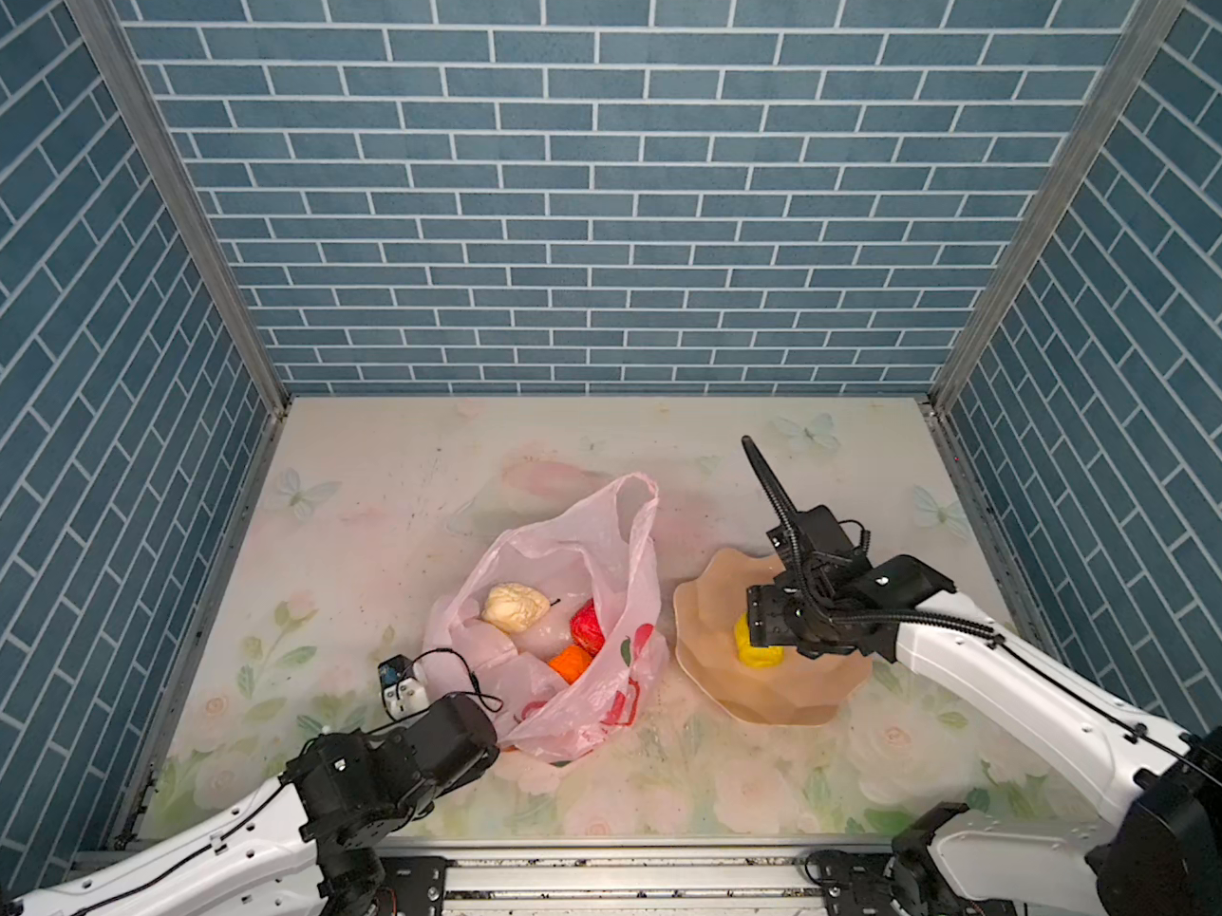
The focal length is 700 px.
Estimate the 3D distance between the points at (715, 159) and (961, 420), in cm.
66.1
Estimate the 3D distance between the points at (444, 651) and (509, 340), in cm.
59.3
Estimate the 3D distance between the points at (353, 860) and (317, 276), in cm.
80.8
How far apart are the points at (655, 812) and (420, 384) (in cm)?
79.9
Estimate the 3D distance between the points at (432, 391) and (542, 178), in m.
0.453
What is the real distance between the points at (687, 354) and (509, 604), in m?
0.546
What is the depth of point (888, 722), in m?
0.875
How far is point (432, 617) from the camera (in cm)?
80.3
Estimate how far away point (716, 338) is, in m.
1.175
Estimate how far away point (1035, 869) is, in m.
0.540
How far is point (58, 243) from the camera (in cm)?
75.1
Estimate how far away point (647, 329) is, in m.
1.155
